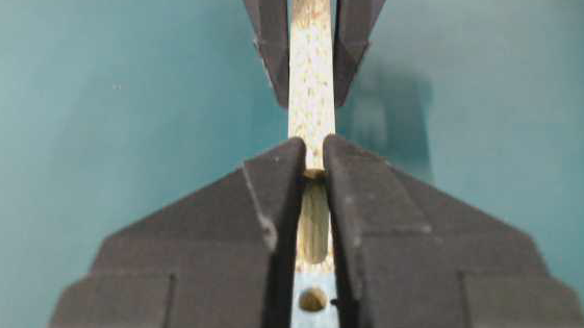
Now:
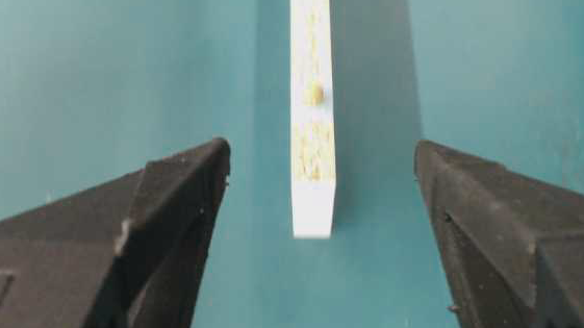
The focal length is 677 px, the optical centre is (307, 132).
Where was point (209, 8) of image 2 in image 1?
[187, 168]
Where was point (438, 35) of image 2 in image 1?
[468, 198]
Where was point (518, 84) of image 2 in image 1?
[577, 259]
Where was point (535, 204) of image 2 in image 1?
on the gripper
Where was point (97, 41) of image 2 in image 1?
[46, 207]
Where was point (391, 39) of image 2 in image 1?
hidden
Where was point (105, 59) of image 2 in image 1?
[53, 231]
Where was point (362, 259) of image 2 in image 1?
out of view
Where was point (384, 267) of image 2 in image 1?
out of view
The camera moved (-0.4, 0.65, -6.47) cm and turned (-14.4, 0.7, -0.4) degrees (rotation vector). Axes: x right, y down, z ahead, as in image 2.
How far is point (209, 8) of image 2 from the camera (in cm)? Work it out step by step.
In image 1: (187, 168)
Lens distortion: small
Corrected for the turn = (187, 168) rotated by (14.4, -0.7, 0.4) degrees = (176, -5)
Parallax in x = 176 - 209 = -33 px
Pixels from centre = 176 - 307 = -131 px
Depth = (focal length * move right - pixels from centre * move ahead) / parallax = (677 * (-0.4) - (-131) * (-6.47)) / (-33) = (-270.8 - 847.57) / (-33) = -1118.37 / (-33) = 33.9 cm
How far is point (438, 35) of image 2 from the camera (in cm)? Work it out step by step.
In image 1: (468, 198)
Lens distortion: small
Corrected for the turn = (468, 198) rotated by (14.4, -0.7, 0.4) degrees = (460, 28)
Parallax in x = 460 - 438 = 22 px
Pixels from centre = 460 - 307 = 153 px
Depth = (focal length * move right - pixels from centre * move ahead) / parallax = (677 * (-0.4) - 153 * (-6.47)) / 22 = (-270.8 - (-989.91)) / 22 = 719.11 / 22 = 32.7 cm
